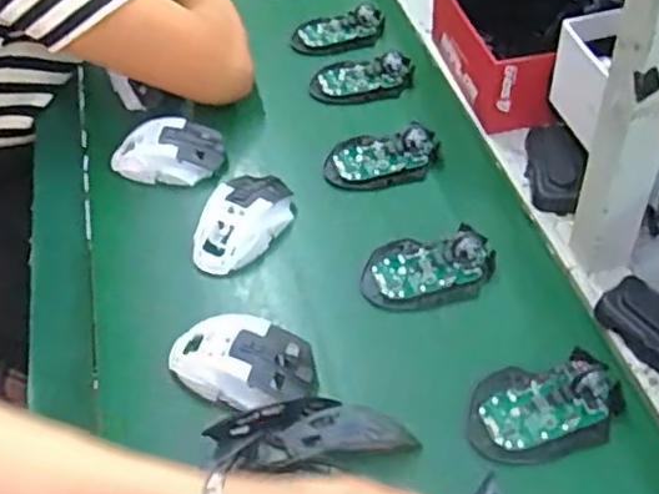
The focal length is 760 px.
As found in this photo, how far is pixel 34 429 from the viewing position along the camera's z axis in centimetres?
34.3

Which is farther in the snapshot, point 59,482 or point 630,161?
point 630,161

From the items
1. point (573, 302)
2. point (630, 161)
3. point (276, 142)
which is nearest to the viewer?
point (630, 161)

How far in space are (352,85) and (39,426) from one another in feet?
1.85

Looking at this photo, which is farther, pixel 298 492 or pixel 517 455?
pixel 517 455

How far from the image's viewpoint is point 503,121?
0.76 metres

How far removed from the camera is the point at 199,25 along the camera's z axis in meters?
0.77

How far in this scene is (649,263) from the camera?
0.62 m

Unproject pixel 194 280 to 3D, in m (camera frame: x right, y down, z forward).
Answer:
(-0.120, 0.029, 0.674)

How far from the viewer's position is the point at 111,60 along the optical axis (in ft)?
2.56

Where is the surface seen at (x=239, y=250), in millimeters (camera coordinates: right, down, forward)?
(-80, 2, 672)

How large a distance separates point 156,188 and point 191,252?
9.9 cm

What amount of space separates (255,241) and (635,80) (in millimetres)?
344

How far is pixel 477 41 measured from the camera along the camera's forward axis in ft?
2.40

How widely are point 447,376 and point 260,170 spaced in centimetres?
29.1

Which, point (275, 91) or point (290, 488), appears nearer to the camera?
point (290, 488)

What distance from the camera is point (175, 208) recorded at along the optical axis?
72.7 cm

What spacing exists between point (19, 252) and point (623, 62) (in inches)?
29.01

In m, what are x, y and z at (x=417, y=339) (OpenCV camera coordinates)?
(0.071, 0.074, 0.613)

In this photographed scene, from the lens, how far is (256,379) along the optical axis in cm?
57.0

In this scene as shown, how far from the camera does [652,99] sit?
0.50 metres

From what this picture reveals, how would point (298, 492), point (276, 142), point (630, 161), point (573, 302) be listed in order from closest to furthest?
point (298, 492) → point (630, 161) → point (573, 302) → point (276, 142)

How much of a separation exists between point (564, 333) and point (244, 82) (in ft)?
1.33
